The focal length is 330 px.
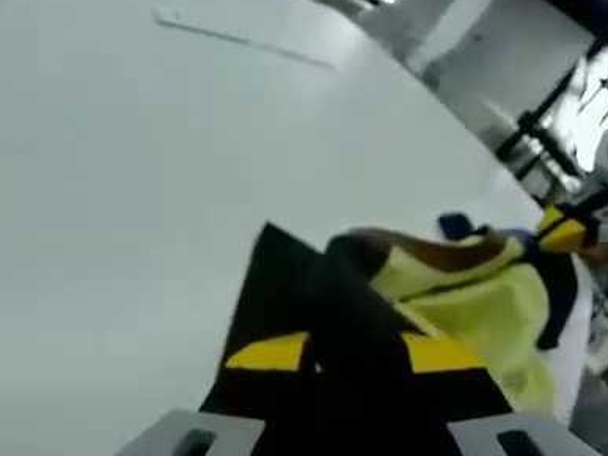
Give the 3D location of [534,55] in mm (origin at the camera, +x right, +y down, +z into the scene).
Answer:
(2924, -2197, 3102)

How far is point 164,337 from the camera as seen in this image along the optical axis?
13.0 centimetres

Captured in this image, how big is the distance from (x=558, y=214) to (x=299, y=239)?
0.243m

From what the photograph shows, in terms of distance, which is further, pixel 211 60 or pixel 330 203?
pixel 211 60

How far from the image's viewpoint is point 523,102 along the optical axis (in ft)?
10.964

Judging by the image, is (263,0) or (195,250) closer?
(195,250)

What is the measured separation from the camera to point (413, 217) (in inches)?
11.85

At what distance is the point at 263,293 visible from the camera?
0.164 meters

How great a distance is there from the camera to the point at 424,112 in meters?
0.621

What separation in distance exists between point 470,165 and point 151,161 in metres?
0.524

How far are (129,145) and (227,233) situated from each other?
8.7cm

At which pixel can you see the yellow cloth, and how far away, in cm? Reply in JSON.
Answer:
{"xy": [467, 297], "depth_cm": 18.5}

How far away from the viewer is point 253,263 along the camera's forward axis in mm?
177

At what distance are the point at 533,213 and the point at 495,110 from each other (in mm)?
1762

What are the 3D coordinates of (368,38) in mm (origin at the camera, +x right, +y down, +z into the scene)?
(192, -605, 930)

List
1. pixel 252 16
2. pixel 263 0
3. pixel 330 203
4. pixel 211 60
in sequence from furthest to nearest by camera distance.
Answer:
pixel 263 0
pixel 252 16
pixel 211 60
pixel 330 203

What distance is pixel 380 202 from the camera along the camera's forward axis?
290 mm

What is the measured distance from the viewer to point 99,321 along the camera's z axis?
11.8 cm
